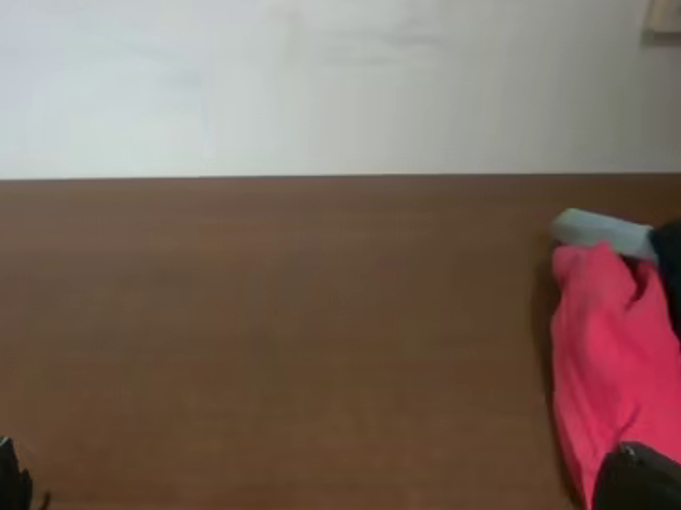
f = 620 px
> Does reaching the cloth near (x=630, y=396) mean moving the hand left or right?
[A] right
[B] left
A
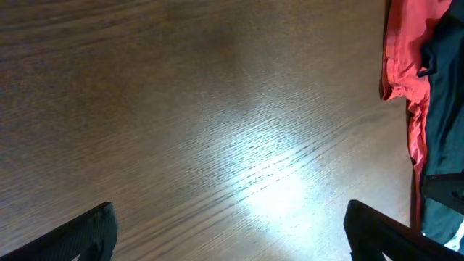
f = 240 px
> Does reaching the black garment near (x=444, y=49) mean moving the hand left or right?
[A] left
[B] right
B
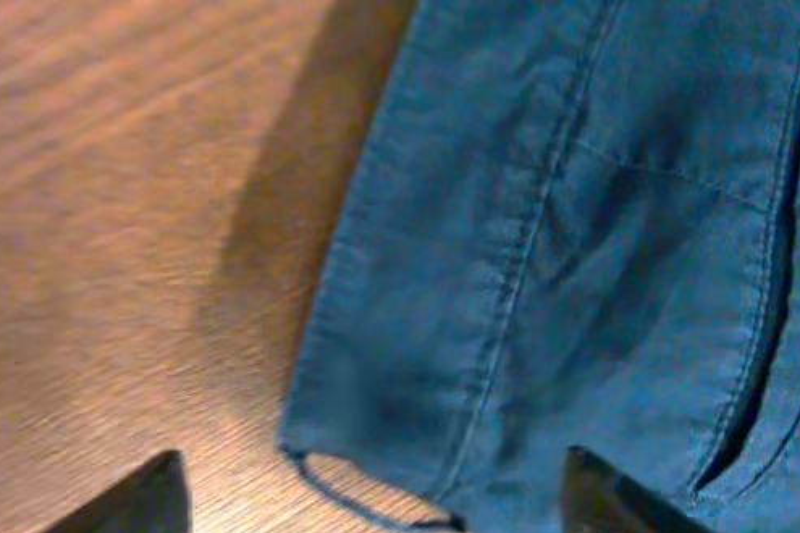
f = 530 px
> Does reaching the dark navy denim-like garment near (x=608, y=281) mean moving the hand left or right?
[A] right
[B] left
A
